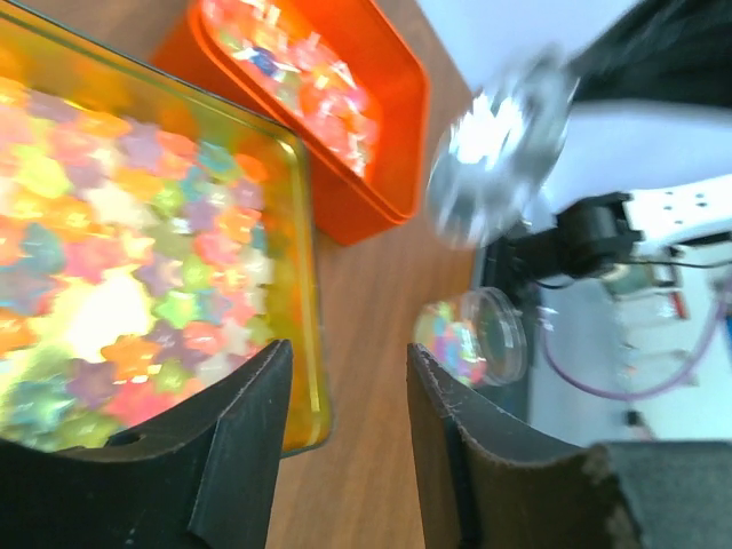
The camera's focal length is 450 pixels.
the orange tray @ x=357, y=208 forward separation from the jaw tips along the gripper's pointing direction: 15.5 cm
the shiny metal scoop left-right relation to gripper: right
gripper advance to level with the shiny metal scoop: 8.2 cm
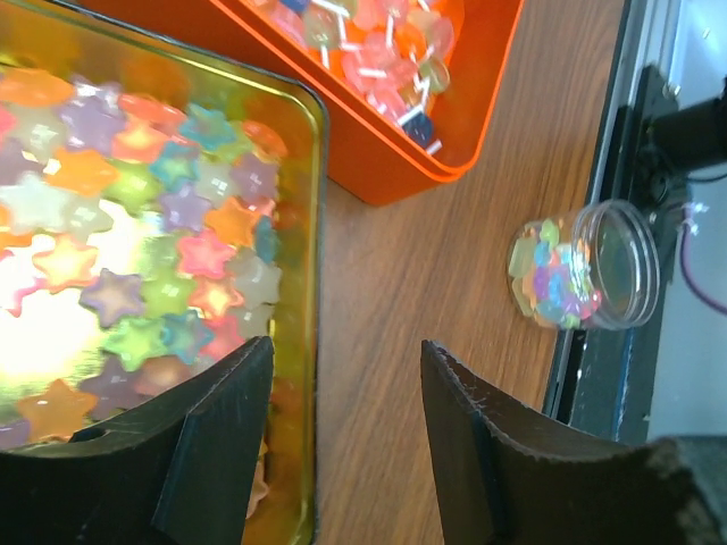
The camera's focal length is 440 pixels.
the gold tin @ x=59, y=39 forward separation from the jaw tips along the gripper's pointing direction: 6.7 cm
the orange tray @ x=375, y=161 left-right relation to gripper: right
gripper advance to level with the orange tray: 9.3 cm
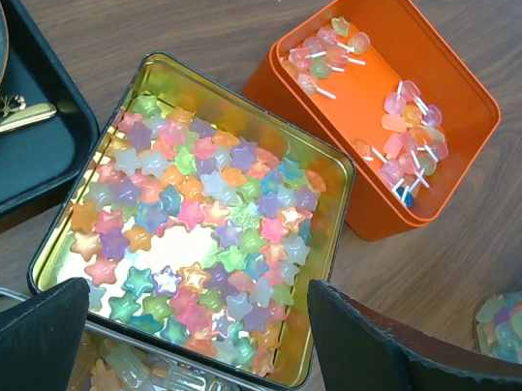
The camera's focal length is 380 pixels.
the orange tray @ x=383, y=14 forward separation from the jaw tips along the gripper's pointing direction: 32.3 cm
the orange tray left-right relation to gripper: right
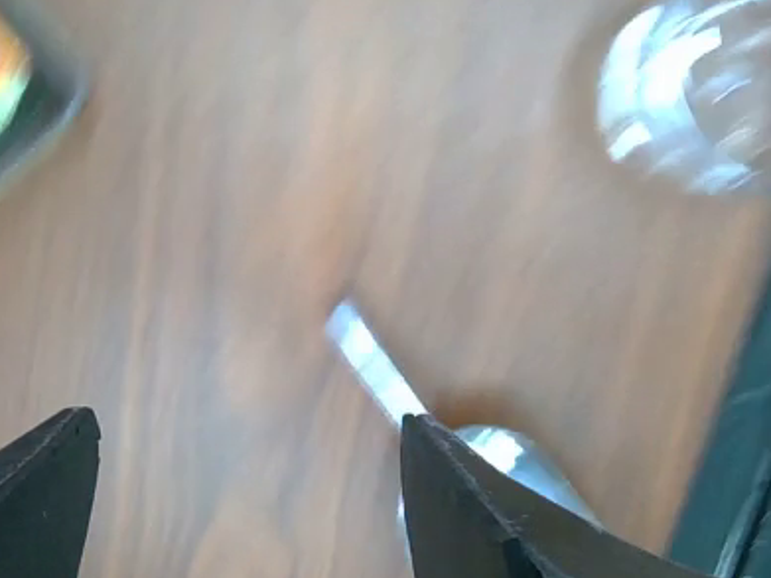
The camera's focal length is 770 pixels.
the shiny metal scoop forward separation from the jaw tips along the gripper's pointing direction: 6.5 cm
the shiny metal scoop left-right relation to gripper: right
